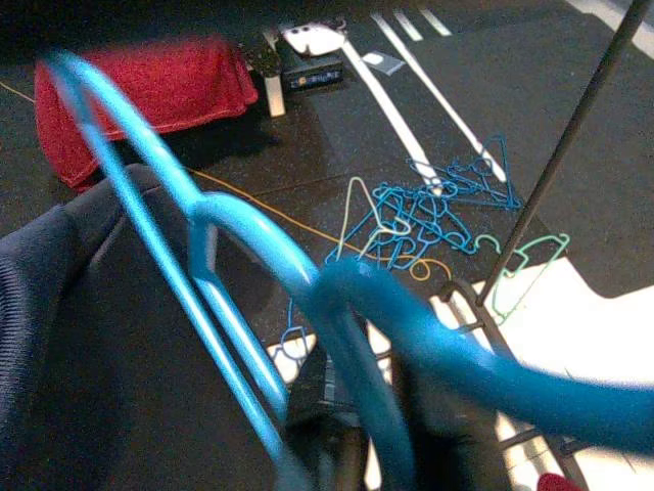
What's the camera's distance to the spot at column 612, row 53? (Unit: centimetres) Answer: Depth: 45.6cm.
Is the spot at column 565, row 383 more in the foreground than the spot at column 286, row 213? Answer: Yes.
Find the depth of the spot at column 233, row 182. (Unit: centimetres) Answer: 119.7cm from the camera.
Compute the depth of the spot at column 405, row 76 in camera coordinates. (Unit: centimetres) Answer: I'd say 149.9cm.
